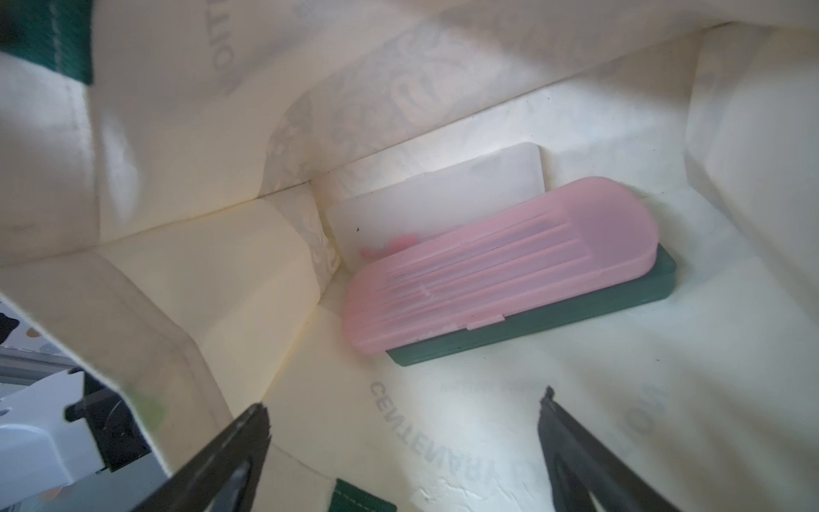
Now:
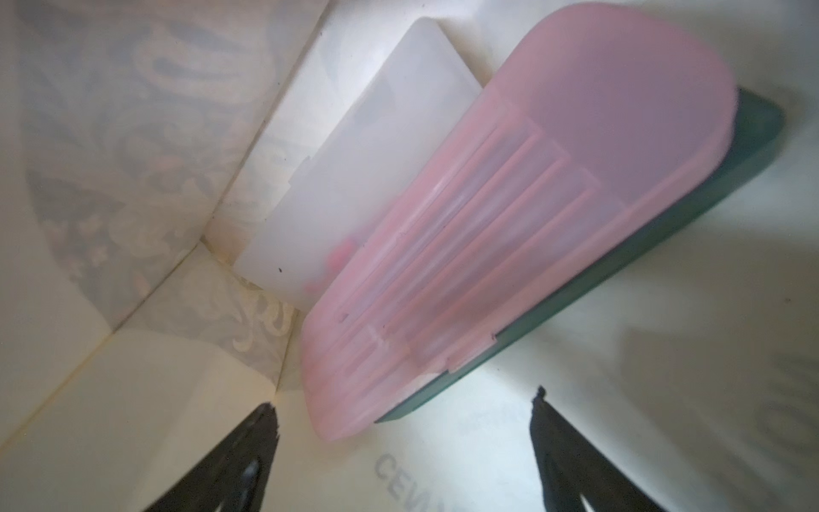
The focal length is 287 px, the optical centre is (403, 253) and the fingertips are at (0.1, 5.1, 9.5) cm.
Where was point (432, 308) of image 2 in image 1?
[474, 286]
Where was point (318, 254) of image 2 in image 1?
[387, 234]
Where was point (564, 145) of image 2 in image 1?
[581, 233]
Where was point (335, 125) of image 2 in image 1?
[450, 165]
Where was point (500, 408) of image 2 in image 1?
[477, 382]
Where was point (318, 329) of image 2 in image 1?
[373, 276]
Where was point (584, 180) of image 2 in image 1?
[585, 251]
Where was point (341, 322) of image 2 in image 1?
[396, 277]
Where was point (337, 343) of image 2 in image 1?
[388, 288]
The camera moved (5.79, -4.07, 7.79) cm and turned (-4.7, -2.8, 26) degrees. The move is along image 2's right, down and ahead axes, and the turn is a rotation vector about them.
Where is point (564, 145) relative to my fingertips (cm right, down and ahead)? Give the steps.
Match in image 1: (581, 233)
Lens distortion: small
With the camera's turn undone = (581, 233) rotated by (4.7, 2.8, -26) degrees = (571, 125)
Parallax in y = 125 − 145 = -20 px
Pixels from centre = 125 − 253 = -128 px
Depth = (focal length × move down − pixels from centre × move ahead) / parallax = (287 × (-4.07) − (-128) × 7.79) / (-20) = (-1168.09 − (-997.12)) / (-20) = -170.97 / (-20) = 8.5 cm
Right of the camera ≈ 4.8 cm
Down from the camera ≈ -2.9 cm
Offset = (right, down, depth) − fingertips = (4.8, -2.9, 8.5) − (0.1, 5.1, 9.5) = (4.7, -8.0, -1.0) cm
Between the fingers? no
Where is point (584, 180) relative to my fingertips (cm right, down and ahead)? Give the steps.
Match in image 1: (585, 251)
Lens distortion: small, but non-square pixels can throw off triangulation
Depth ≈ 9.2 cm
Right of the camera = (x − centre x) × depth / focal length = (584 − 403) × 9.2 / 287 = 5.8 cm
Down from the camera = (y − centre y) × depth / focal length = (180 − 253) × 9.2 / 287 = -2.3 cm
Offset = (right, down, depth) − fingertips = (5.8, -2.3, 9.2) − (0.1, 5.1, 9.5) = (5.7, -7.4, -0.3) cm
Between the fingers? no
